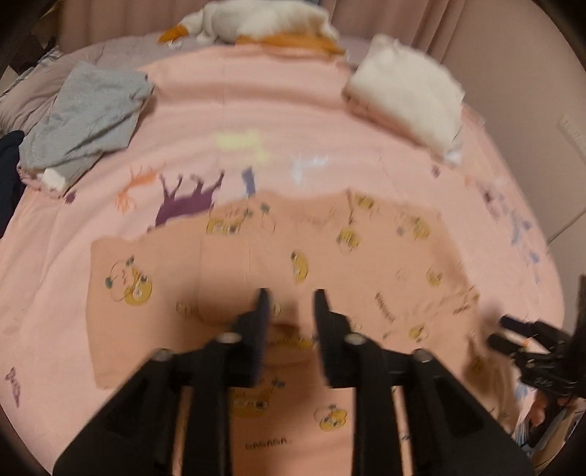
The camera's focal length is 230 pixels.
1. Where in the image do you see a pink bedspread, and how far from the camera (in inches)? Not visible? Then just say "absent".
(x=256, y=109), 13.4 inches
2. What's the depth to the spot at pixel (x=248, y=268), in inches?
~7.8 inches
3. Can you estimate how far the spot at pixel (x=410, y=316) is from the spot at pixel (x=162, y=194), in inches?
~11.7 inches
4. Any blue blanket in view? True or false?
false
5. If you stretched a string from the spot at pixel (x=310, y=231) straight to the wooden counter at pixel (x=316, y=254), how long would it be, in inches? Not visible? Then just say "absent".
absent
